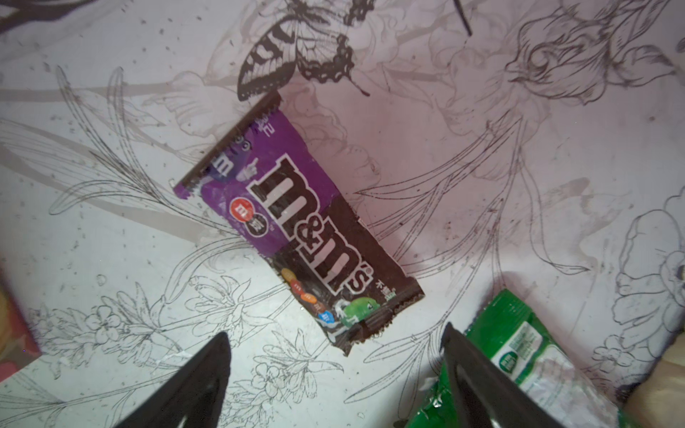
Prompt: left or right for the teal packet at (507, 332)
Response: right

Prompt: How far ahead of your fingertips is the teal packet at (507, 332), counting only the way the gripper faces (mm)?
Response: 26mm

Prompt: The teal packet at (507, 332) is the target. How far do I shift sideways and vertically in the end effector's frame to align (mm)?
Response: right 91mm, down 25mm

